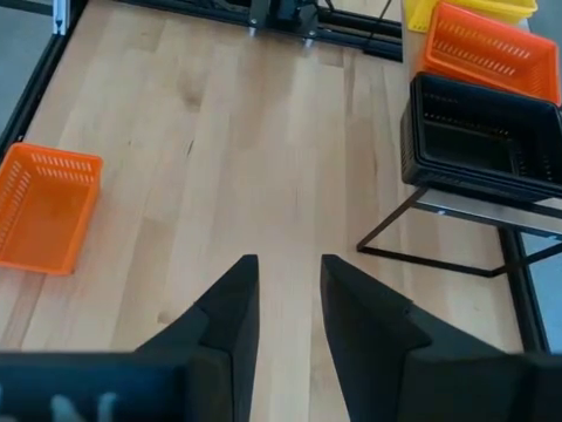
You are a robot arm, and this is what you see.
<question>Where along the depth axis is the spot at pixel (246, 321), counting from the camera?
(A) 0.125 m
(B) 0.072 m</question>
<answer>(B) 0.072 m</answer>
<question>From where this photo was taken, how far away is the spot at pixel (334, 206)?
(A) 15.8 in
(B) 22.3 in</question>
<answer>(B) 22.3 in</answer>
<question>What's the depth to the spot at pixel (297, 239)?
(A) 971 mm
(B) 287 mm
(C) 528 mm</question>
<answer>(C) 528 mm</answer>
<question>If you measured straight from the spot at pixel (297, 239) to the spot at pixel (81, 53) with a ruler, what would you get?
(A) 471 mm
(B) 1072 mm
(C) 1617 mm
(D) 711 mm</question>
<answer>(A) 471 mm</answer>
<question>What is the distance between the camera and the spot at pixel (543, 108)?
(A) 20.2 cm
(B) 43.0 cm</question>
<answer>(B) 43.0 cm</answer>
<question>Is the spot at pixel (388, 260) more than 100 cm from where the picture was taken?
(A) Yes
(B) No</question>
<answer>(B) No</answer>
